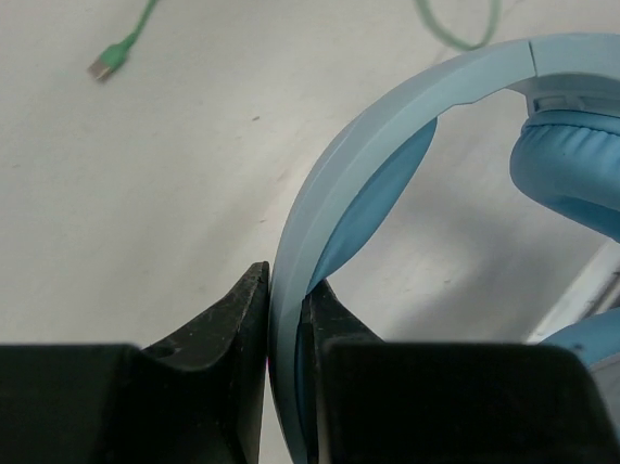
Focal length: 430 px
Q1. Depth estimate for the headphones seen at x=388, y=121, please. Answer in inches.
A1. 4.3 in

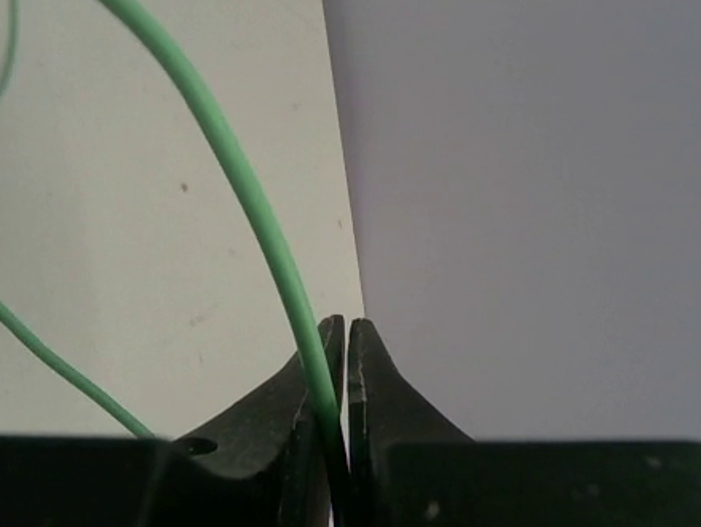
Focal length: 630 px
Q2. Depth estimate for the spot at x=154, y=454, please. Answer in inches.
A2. 1.3 in

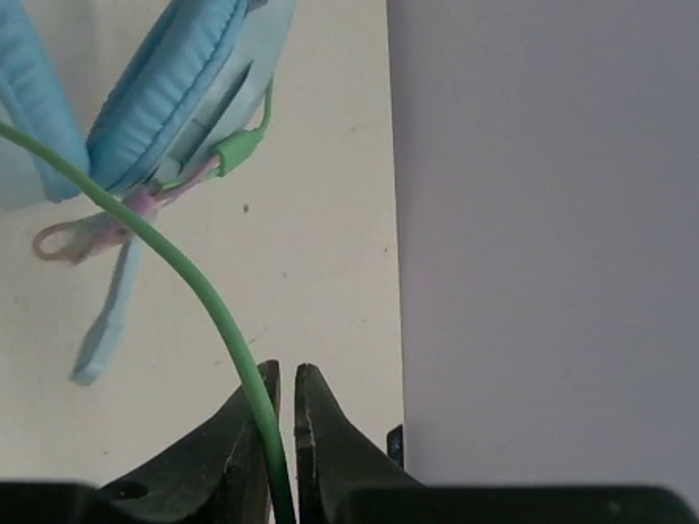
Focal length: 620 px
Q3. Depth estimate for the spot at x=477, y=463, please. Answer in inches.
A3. 26.7 in

